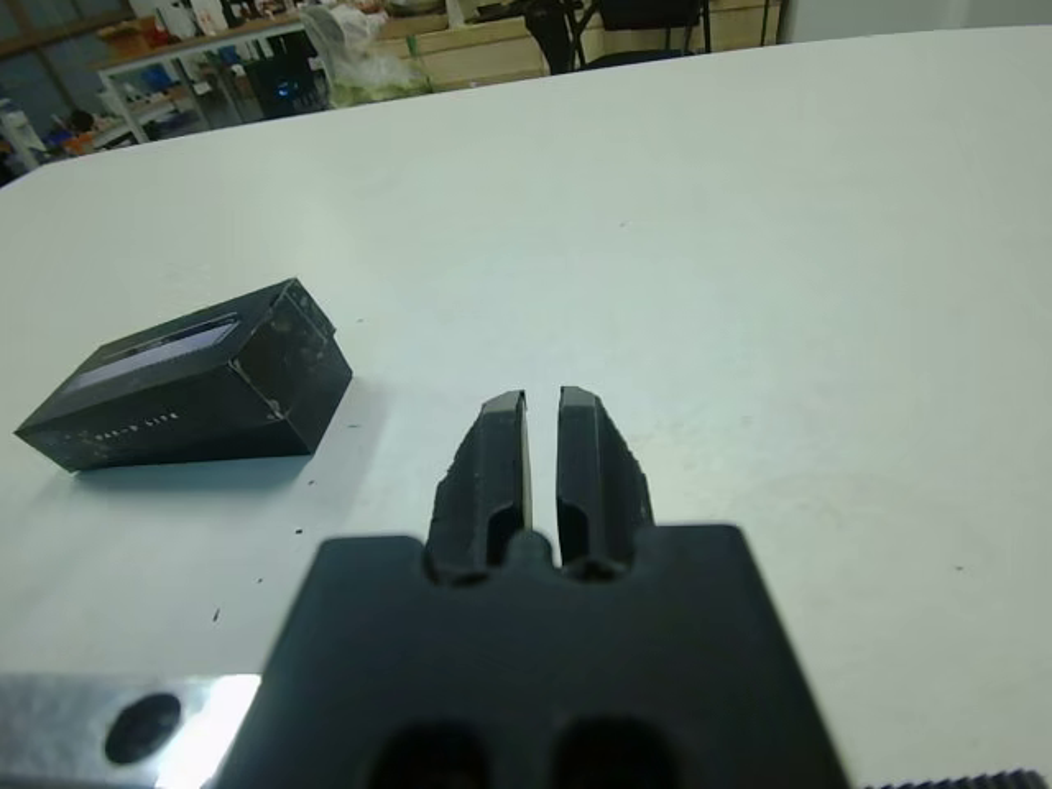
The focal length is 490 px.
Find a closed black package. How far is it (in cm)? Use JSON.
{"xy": [181, 387], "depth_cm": 16.1}
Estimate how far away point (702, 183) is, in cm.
30.7
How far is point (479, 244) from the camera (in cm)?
29.3
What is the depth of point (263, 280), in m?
0.30
